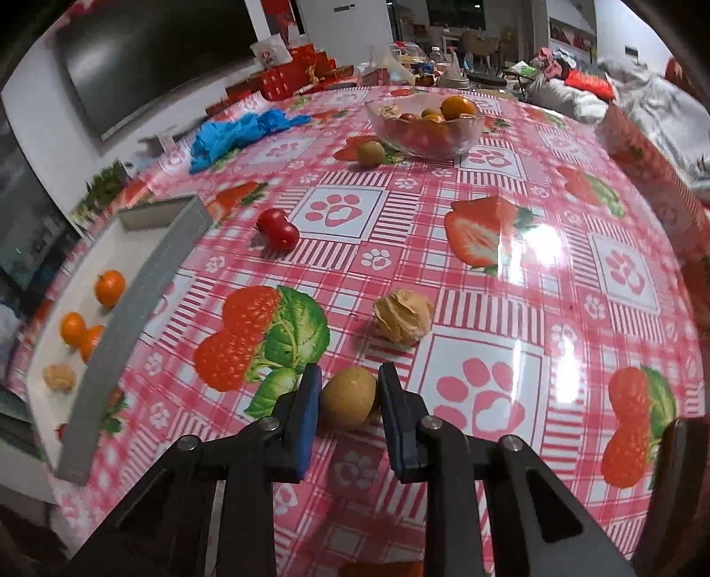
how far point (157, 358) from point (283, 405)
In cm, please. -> 13.6
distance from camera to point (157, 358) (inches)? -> 6.4
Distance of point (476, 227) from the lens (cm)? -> 17.6
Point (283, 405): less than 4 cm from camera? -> no
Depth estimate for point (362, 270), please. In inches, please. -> 6.8
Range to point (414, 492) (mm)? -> 97
